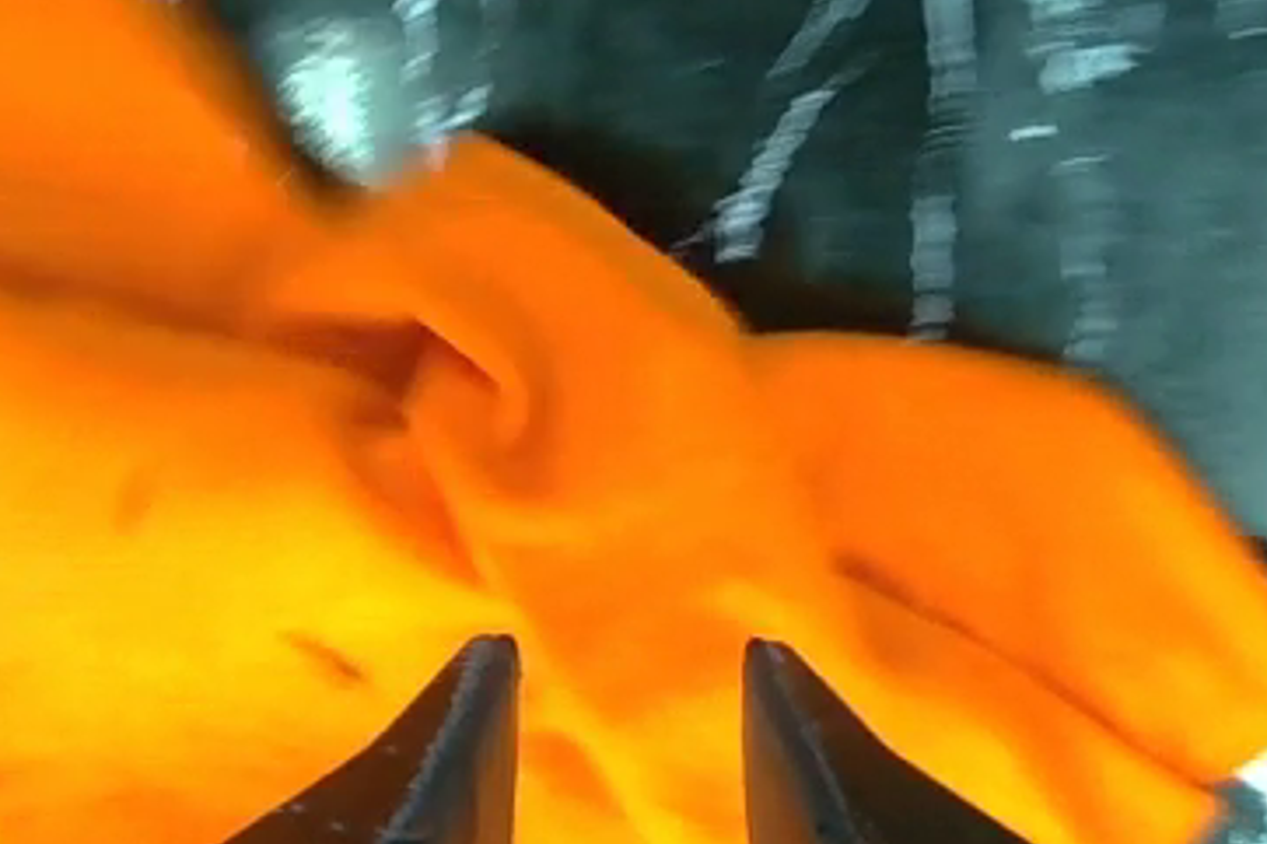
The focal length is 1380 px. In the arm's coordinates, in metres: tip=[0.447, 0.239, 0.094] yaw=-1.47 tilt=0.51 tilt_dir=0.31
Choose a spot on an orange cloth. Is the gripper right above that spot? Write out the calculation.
Orange cloth: pixel (33, 478)
Where the gripper would land: (650, 574)
Gap right in the picture ≈ -0.080 m
Gap up in the picture ≈ 0.011 m
Picture right, in the arm's axes = (cos(yaw), sin(yaw)) = (cos(-1.47), sin(-1.47)) = (0.101, -0.995)
Picture up, in the arm's axes = (-sin(yaw), cos(yaw)) = (0.995, 0.101)
Move = gap right * picture right + gap up * picture up = -0.080 * (0.101, -0.995) + 0.011 * (0.995, 0.101) = (0.003, 0.081) m
Target = tip + move = (0.447, 0.239) + (0.003, 0.081) = (0.450, 0.320) m
Length of the move = sqrt(0.003^2 + 0.081^2) = 0.081 m
Lined up (within 0.02 m)? 0.081 >= 0.02, so no
